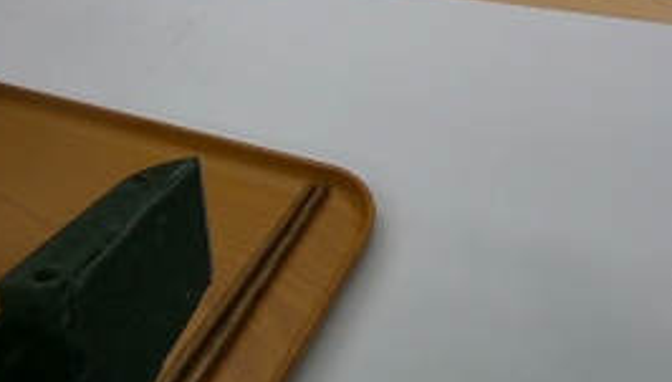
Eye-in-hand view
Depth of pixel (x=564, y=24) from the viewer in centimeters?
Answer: Approx. 35.5 cm
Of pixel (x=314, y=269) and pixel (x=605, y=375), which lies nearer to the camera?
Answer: Pixel (x=605, y=375)
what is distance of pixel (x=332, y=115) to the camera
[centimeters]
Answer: Approx. 31.1 cm
